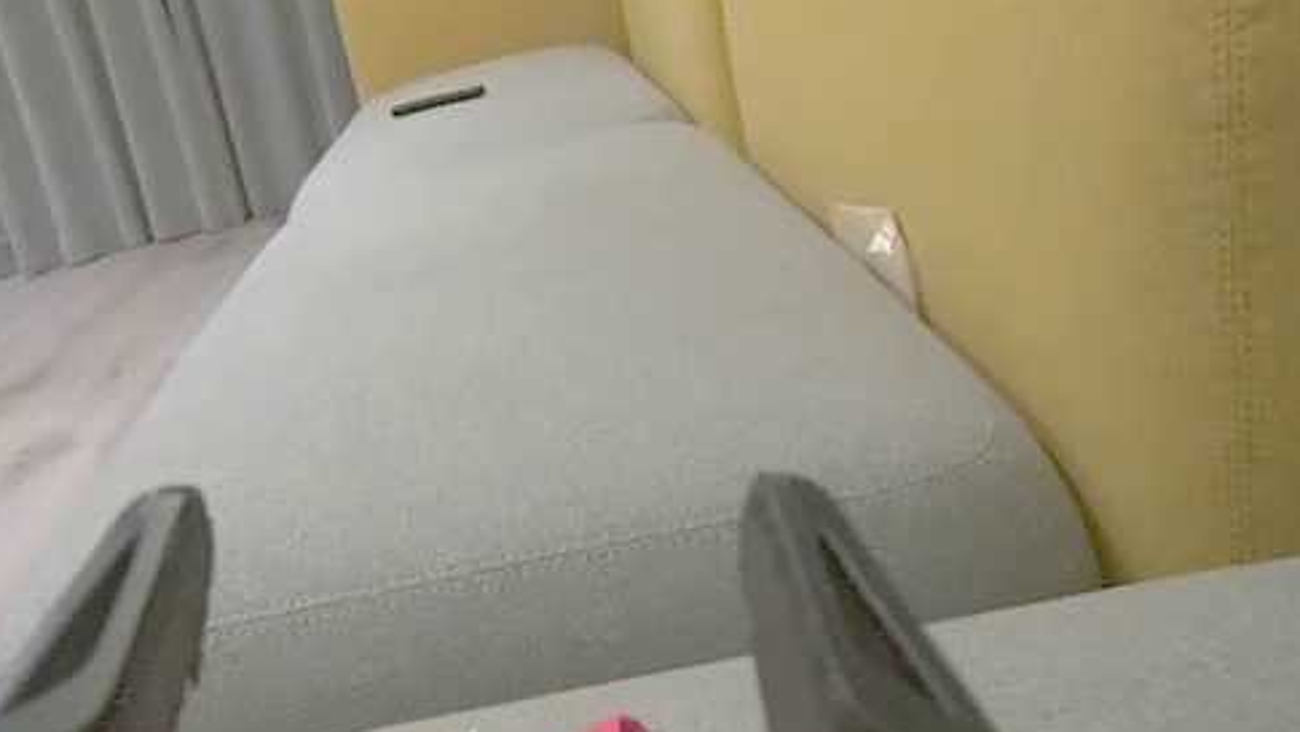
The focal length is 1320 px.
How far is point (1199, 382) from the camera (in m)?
0.55
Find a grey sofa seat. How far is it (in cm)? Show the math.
Pixel: (548, 331)
Edge pixels: (113, 456), (895, 305)
Span in pixels = sqrt((895 - 113)^2 + (456 - 305)^2) = 796 px
Real span ≈ 50.1 cm
Depth = focal length * real span / span in pixels = 1320 * 50.1 / 796 = 83.1 cm
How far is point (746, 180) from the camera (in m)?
1.18
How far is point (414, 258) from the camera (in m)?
1.10
